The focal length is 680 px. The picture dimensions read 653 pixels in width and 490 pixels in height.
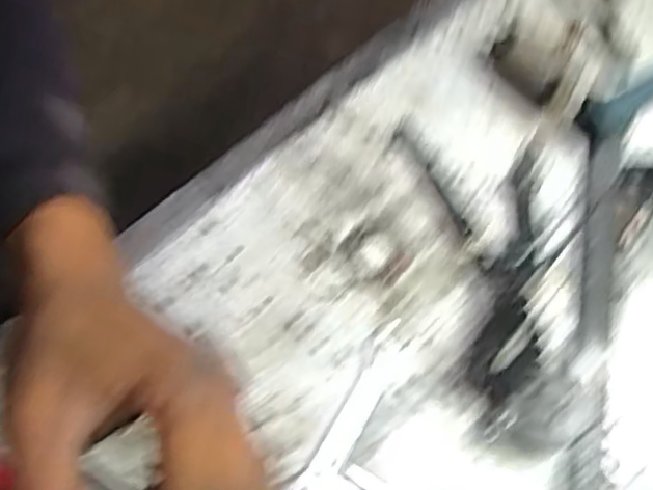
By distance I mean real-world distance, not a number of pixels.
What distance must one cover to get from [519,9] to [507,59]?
0.288ft

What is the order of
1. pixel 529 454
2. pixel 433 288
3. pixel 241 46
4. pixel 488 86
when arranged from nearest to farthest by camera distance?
pixel 529 454 → pixel 433 288 → pixel 488 86 → pixel 241 46

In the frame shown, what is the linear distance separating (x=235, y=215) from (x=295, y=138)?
0.329ft

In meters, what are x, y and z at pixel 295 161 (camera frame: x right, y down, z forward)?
(-0.029, -0.077, 0.628)

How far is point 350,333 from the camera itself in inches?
22.13

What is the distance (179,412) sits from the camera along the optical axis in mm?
235

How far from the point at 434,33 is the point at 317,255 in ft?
0.917

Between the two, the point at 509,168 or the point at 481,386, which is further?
the point at 509,168

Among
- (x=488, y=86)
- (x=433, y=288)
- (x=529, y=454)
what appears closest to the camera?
(x=529, y=454)

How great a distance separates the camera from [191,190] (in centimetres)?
59.0

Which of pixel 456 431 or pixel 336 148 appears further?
pixel 336 148

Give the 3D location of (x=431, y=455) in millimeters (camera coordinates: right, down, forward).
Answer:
(83, 166, 536)

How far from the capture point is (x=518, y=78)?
67.1 cm

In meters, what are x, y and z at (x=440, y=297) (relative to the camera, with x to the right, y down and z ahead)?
(0.099, 0.046, 0.593)

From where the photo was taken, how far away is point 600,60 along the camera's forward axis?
71.3cm

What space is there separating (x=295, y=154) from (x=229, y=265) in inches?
5.02

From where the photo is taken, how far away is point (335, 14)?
186.1 cm

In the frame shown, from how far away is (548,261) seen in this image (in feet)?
1.962

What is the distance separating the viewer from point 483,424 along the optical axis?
53.9cm

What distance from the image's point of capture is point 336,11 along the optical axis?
6.114 feet

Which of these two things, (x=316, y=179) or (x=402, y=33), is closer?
(x=316, y=179)

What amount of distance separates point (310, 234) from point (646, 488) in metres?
0.347

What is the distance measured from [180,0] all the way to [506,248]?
5.235ft
